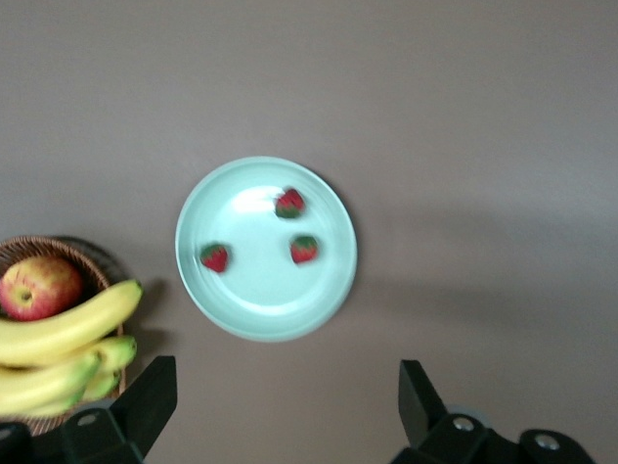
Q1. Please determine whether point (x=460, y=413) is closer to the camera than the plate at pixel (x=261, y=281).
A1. yep

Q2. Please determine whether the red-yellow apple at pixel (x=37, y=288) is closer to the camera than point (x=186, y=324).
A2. yep

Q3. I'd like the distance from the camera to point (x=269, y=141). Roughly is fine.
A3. 42 cm

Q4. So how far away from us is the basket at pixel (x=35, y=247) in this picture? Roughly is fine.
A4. 43 cm

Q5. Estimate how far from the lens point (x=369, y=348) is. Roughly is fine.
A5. 43 cm

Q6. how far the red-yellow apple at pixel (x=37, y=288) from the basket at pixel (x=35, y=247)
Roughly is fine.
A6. 6 cm

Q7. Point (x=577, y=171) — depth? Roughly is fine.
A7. 39 cm

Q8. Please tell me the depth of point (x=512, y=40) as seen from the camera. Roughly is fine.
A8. 38 cm

